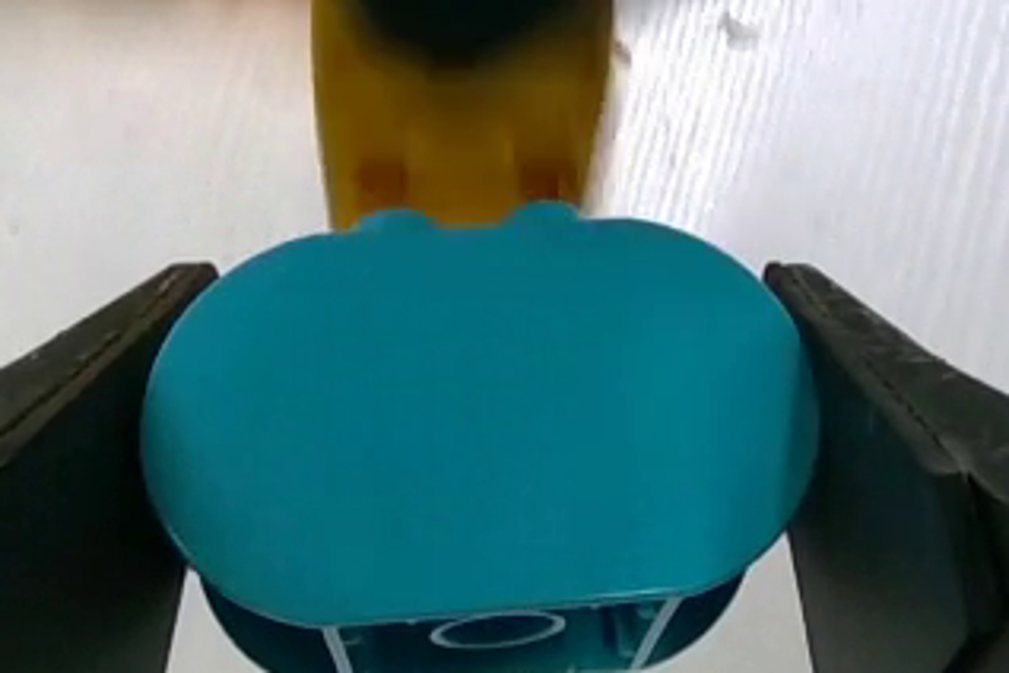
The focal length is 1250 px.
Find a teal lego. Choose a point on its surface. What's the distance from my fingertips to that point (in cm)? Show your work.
Where the fingertips would meet: pixel (487, 293), depth ≈ 14.9 cm
Teal lego: pixel (496, 455), depth ≈ 10.8 cm
Forward = object depth − fingertip depth = 10.8 − 14.9 = -4.1 cm
Right of the fingertips ≈ 0.2 cm
Down from the fingertips ≈ 1.0 cm
Total distance = √(forward² + right² + down²) = √((-4.1)² + 0.2² + 1.0²) = 4.2 cm
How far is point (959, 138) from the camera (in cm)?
27.5
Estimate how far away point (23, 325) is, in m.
0.332
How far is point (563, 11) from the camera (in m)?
0.106
